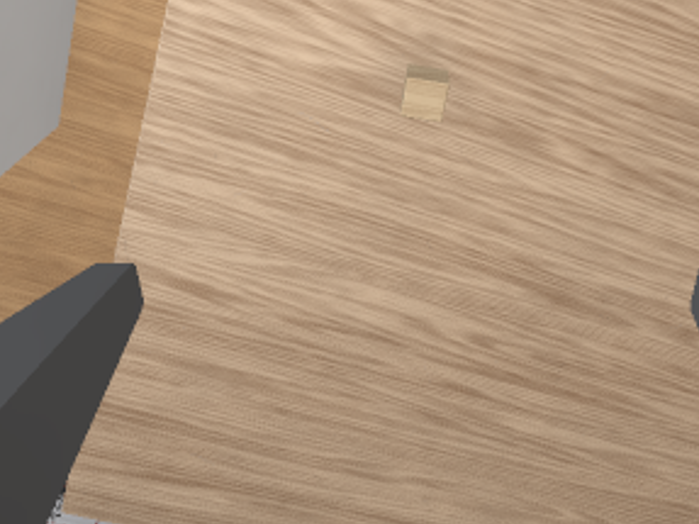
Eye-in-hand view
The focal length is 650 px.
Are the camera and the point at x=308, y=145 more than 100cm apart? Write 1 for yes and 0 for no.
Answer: 0
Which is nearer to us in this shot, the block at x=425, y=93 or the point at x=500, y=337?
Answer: The block at x=425, y=93.
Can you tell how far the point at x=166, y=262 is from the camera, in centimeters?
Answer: About 54.3cm.
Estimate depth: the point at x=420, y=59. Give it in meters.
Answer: About 0.418m.
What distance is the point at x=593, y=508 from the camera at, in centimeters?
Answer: About 69.1cm.
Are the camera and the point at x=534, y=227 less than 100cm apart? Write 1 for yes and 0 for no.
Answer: 1
